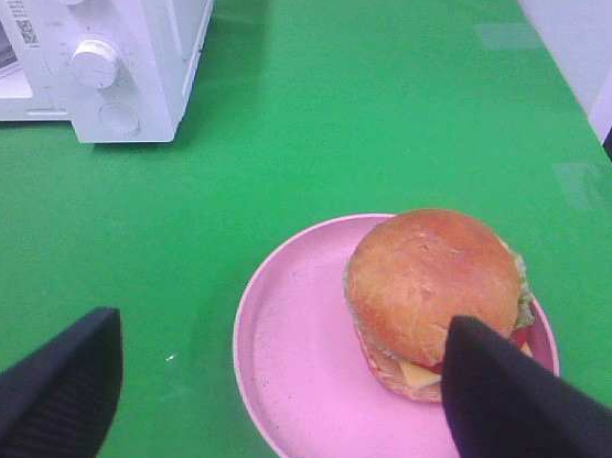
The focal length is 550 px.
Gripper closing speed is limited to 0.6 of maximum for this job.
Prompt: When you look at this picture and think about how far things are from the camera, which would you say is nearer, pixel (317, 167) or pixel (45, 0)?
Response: pixel (45, 0)

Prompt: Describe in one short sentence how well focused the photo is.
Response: The middle of the scene is fairly clear, while the dark shapes at the lower edge are blurred.

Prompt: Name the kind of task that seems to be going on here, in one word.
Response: Cooking

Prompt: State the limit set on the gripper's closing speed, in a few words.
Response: 0.6 of maximum

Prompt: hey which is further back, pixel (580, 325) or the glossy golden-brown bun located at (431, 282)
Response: pixel (580, 325)

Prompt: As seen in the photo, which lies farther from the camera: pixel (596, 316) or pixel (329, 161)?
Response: pixel (329, 161)

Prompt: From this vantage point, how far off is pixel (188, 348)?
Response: 39.4 centimeters

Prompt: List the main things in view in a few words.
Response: Burger, pink plate, green surface, white object with knob, dark gripper tips

